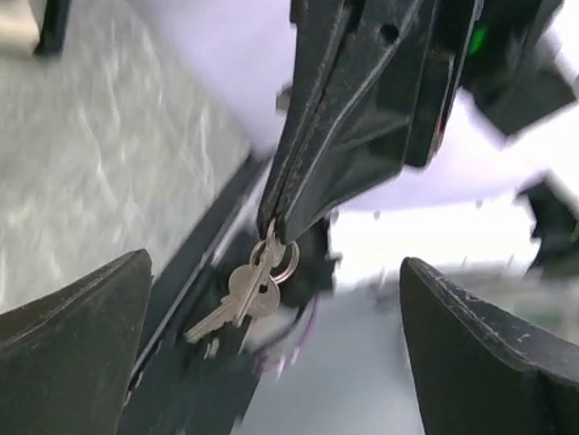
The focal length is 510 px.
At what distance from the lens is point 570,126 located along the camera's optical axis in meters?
0.348

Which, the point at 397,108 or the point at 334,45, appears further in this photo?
the point at 397,108

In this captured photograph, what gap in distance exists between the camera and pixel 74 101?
523 millimetres

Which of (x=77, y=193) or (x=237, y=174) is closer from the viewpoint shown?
(x=77, y=193)

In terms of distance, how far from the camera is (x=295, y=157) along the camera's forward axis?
173mm

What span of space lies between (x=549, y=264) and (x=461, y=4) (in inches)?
13.68

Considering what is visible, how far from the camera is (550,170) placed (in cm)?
38.7

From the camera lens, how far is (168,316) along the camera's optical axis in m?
0.513

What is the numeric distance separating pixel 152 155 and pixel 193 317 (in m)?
0.190

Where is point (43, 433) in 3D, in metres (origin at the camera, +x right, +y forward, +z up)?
(-0.043, 0.089, -0.037)

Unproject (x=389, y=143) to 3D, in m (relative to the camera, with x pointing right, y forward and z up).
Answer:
(0.042, 0.214, 0.031)

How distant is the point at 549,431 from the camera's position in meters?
0.062

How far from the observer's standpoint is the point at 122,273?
127 mm

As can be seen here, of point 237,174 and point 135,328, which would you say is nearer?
point 135,328

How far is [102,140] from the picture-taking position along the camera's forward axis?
0.533 metres

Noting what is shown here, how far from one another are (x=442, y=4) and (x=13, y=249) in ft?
1.220

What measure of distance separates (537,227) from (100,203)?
41.7 centimetres
